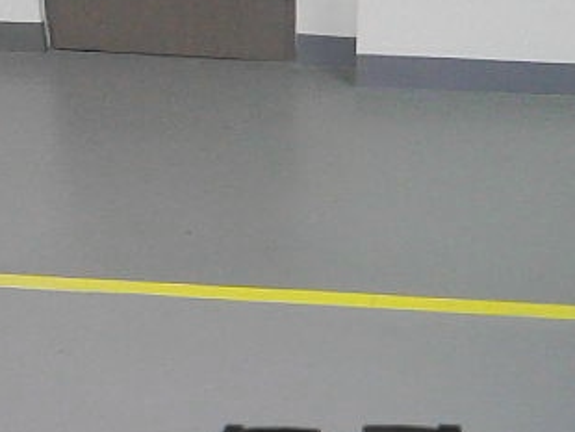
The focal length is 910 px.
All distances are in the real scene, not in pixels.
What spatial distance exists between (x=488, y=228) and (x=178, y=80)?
1393 millimetres

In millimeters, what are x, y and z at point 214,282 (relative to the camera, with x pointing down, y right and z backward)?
(141, -154, -1933)

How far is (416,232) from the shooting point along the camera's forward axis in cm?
213.2

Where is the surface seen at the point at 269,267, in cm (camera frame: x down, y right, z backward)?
(11.3, -3.9, -198.1)

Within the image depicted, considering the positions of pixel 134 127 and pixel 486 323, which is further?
pixel 134 127

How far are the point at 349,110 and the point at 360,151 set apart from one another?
0.341 meters

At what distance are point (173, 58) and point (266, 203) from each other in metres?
1.290

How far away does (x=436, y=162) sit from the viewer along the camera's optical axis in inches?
98.65

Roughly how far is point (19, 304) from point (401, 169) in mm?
1078

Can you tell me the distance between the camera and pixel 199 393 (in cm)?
158.4

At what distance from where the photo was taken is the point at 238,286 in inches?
75.41

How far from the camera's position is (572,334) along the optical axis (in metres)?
1.734

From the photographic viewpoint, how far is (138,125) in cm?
277.1

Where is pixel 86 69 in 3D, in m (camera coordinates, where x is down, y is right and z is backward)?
(-0.503, -0.691, -3.251)

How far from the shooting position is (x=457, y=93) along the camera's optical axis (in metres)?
3.036

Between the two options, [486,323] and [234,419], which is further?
[486,323]

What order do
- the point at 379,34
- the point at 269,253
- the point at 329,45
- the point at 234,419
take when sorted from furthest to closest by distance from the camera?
the point at 329,45 → the point at 379,34 → the point at 269,253 → the point at 234,419

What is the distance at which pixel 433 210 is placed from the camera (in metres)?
2.236

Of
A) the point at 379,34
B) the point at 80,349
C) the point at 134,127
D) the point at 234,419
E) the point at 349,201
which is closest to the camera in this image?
the point at 234,419

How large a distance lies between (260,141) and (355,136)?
0.278 metres

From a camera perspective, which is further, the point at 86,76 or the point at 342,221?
the point at 86,76

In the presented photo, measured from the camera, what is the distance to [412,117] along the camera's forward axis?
2.813 meters

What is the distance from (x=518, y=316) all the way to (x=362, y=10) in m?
1.514
